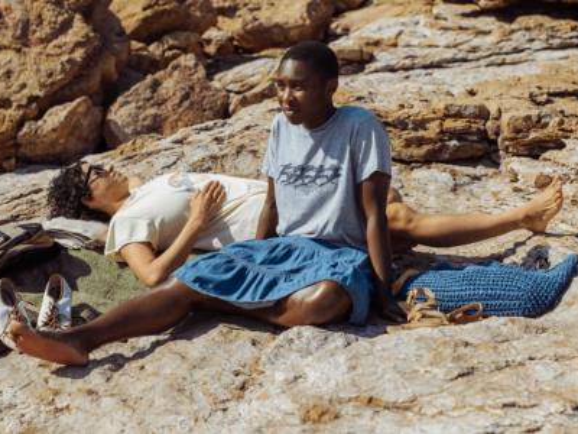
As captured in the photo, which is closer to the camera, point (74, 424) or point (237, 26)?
point (74, 424)

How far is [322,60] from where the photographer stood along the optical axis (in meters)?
3.45

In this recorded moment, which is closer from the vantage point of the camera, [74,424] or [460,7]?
[74,424]

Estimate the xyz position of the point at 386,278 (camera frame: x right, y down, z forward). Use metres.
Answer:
(0.46, 0.29, 3.51)

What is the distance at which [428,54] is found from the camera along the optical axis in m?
7.08

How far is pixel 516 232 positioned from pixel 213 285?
78.5 inches

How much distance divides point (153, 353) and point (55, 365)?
0.44 metres

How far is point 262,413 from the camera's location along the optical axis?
2.83 meters

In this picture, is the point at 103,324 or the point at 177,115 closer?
the point at 103,324

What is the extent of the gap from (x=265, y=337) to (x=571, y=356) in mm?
1306

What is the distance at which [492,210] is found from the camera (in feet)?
15.6

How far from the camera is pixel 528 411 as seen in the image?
2578mm

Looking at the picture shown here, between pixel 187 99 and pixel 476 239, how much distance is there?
3.68 m

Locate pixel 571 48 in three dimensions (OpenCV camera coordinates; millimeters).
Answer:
(2591, -1544, 6792)

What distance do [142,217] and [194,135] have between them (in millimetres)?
1914

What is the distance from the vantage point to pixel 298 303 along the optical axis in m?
3.29

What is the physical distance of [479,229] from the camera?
3976mm

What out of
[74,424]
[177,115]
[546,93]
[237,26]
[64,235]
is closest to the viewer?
[74,424]

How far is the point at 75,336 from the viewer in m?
3.27

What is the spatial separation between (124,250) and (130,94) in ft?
10.5

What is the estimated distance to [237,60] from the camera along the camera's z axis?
311 inches

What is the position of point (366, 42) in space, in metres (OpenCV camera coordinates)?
(0.78, -1.77, 7.56)

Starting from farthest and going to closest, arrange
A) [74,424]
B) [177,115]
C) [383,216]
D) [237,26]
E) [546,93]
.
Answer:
[237,26], [177,115], [546,93], [383,216], [74,424]
